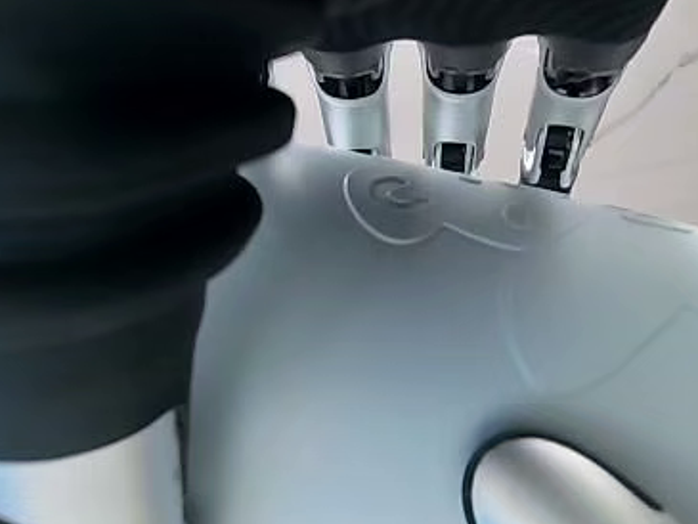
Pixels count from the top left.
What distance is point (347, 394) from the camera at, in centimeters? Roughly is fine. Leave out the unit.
10
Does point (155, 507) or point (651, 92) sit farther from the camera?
point (651, 92)
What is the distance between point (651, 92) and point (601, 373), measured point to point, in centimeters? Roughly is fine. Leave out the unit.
82
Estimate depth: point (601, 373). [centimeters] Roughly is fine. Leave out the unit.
9
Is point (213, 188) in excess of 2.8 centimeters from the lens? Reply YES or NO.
YES
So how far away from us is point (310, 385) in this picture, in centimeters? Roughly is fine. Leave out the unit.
10
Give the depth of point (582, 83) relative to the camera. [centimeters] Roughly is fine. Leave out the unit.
12
